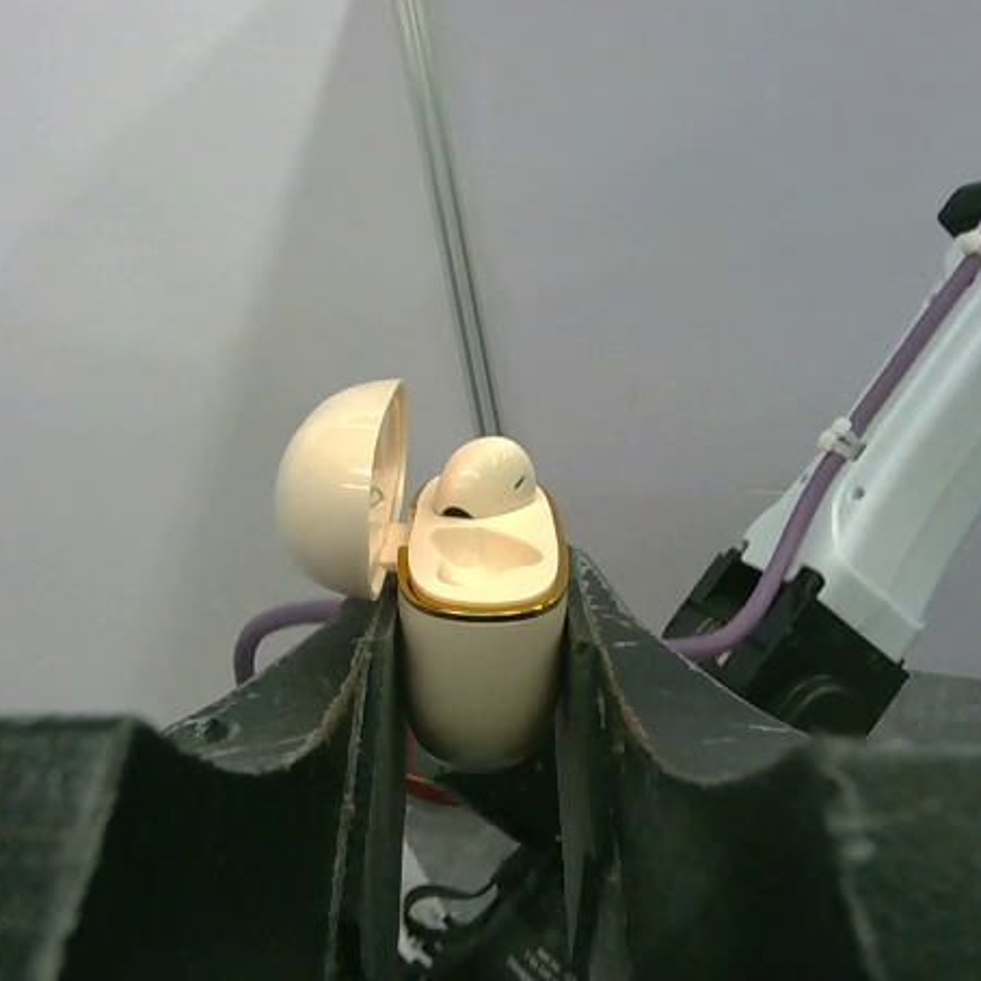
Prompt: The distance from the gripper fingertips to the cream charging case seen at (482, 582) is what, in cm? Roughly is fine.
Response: 3 centimeters

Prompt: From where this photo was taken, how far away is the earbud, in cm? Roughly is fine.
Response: 13 centimeters

